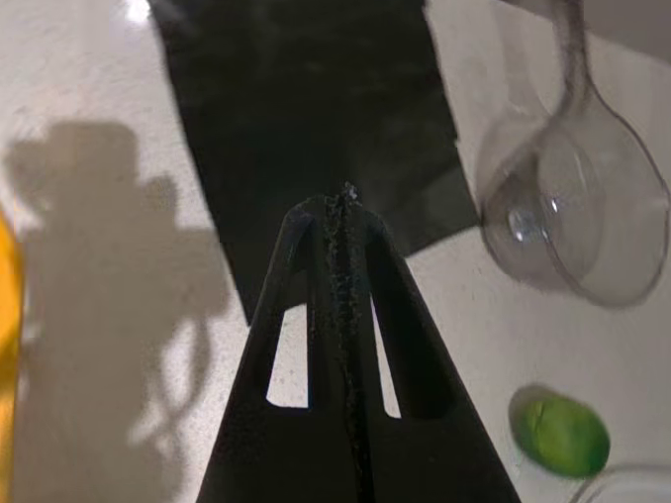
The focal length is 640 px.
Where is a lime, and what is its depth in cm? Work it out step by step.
Pixel: (560, 436)
Endpoints: (509, 414), (609, 455)
Apparent span = sqrt((609 - 509)^2 + (455 - 414)^2) = 108 px
True span: about 8.5 cm
Distance from the camera = focal length * true span / apparent span = 640 * 8.5 / 108 = 50.4 cm
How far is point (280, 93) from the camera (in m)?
0.475
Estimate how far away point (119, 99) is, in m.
0.418
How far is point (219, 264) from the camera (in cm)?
42.6
